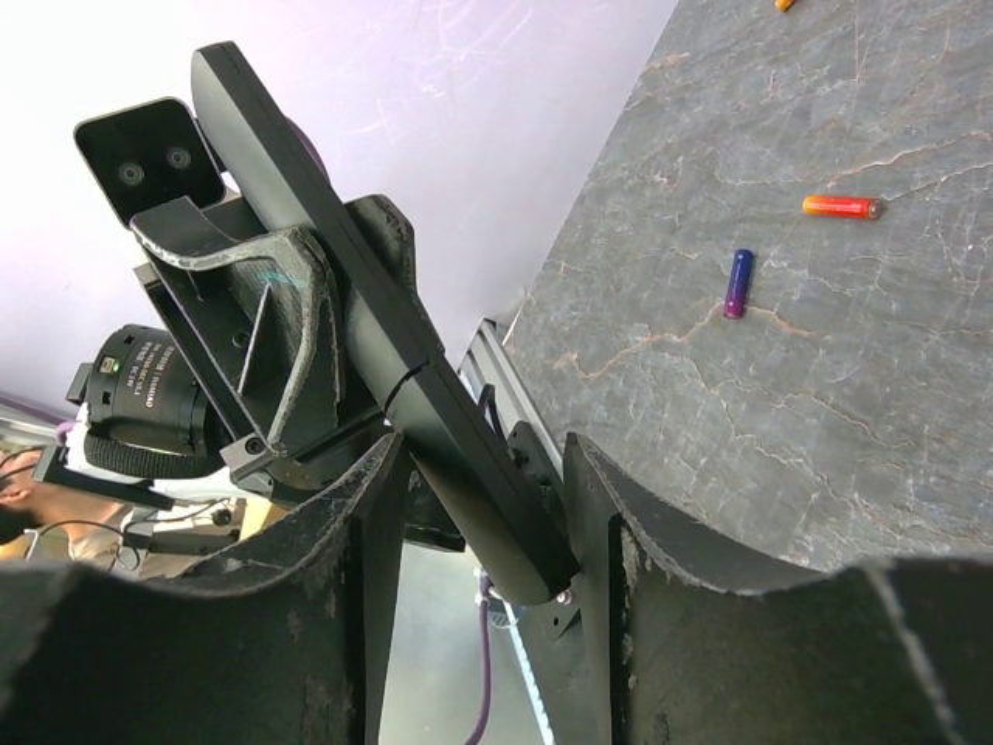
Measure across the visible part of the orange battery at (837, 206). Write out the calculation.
Actual size ≈ 4.0 cm
Edge pixels: (802, 205), (881, 209)
Size in the image = √((881 - 802)² + (209 - 205)²) = 79 px
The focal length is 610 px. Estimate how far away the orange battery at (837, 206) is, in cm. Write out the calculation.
Depth = focal length · actual size / size in the image = 610 · 4.0 / 79 = 30.9 cm
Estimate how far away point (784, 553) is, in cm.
29.5
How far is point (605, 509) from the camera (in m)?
0.100
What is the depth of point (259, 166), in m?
0.143
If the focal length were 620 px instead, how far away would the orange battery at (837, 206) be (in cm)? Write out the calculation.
Depth = focal length · actual size / size in the image = 620 · 4.0 / 79 = 31.4 cm
